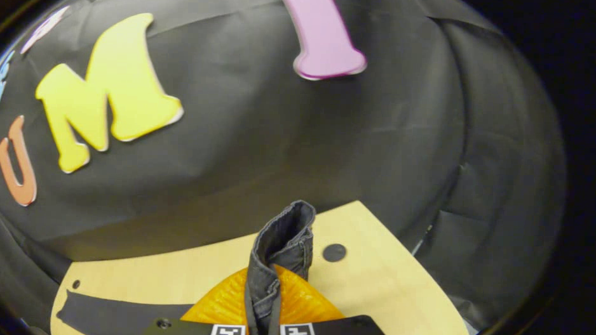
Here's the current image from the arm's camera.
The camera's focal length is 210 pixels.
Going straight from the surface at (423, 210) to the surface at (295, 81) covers 22.7 inches.
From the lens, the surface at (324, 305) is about 3.0 inches away.
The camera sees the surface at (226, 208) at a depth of 16.6 inches.
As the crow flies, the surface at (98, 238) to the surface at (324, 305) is 24.6 inches.
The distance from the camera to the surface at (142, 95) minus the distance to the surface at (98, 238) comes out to -2.2 inches.
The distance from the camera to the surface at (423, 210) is 22.6 inches.
